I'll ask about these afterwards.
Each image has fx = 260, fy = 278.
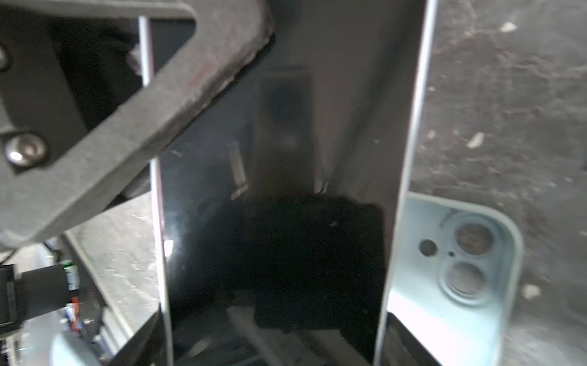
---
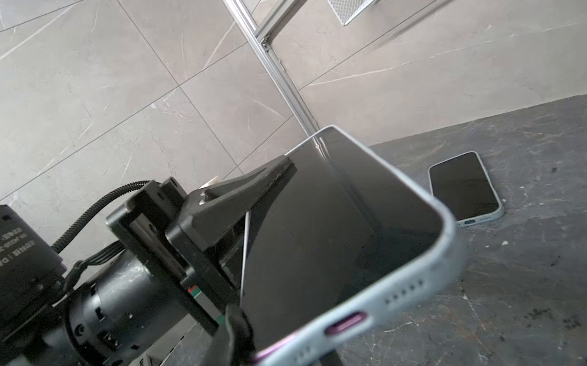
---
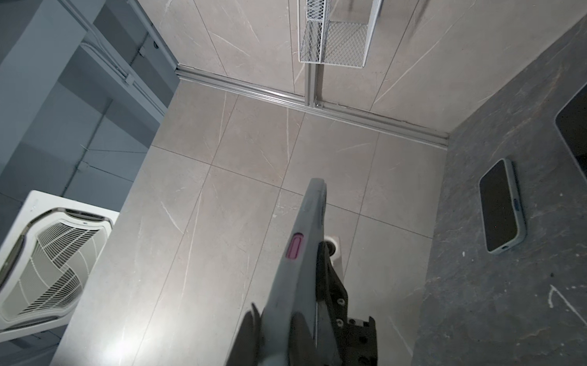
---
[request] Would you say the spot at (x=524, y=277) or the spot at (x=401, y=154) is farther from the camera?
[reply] The spot at (x=401, y=154).
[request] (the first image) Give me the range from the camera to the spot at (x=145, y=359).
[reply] 73 mm.
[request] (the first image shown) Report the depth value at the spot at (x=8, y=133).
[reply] 54 mm.
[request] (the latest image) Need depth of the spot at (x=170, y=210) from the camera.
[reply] 832 mm.
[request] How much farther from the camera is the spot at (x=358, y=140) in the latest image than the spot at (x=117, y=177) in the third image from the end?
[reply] 805 mm.
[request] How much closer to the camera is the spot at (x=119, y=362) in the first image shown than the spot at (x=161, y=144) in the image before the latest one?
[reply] 559 mm.
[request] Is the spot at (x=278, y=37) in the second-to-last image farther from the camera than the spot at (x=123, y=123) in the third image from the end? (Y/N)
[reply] Y.
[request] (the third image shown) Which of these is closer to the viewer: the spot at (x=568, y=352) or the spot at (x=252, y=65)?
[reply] The spot at (x=568, y=352).
